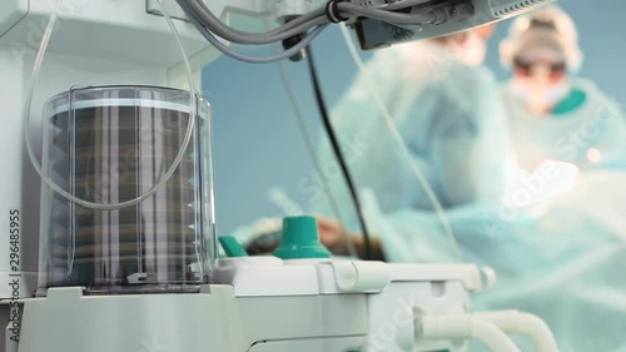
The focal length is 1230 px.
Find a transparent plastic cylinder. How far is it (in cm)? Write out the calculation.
Position in the image: (123, 172)
Endpoints: (123, 87), (130, 292)
Size in the image = √((130 − 123)² + (292 − 87)²) = 205 px
Real size ≈ 23.1 cm
Distance = focal length × real size / size in the image = 1230 × 23.1 / 205 = 138.6 cm
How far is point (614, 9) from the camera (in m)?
2.146
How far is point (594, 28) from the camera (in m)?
2.152
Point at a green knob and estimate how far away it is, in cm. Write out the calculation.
Position in the image: (301, 239)
Endpoints: (283, 228), (329, 257)
Size in the image = √((329 − 283)² + (257 − 228)²) = 54 px
Real size ≈ 6.7 cm
Distance = focal length × real size / size in the image = 1230 × 6.7 / 54 = 152.6 cm
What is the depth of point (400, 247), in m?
2.180
